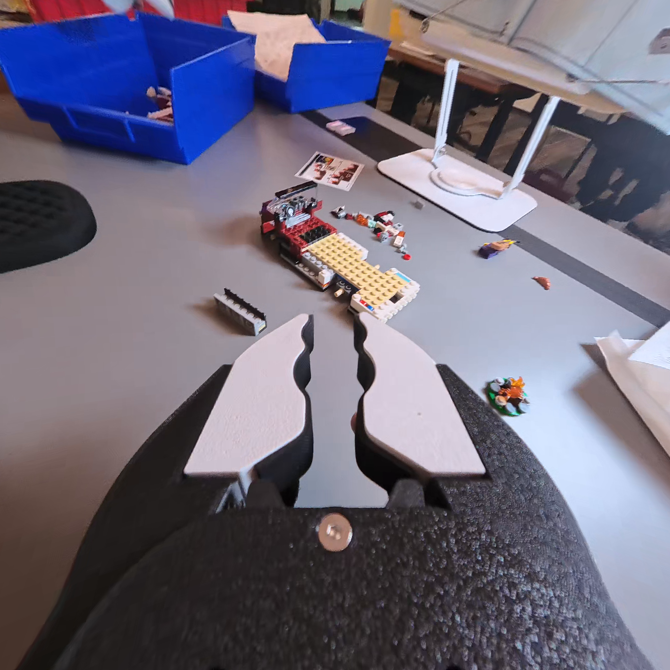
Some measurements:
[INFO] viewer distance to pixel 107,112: 34 centimeters
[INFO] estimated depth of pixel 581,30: 25 centimeters
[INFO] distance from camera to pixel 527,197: 45 centimeters
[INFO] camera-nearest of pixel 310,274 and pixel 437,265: Pixel 310,274
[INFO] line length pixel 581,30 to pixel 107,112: 50 centimeters
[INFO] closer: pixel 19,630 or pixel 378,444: Pixel 378,444
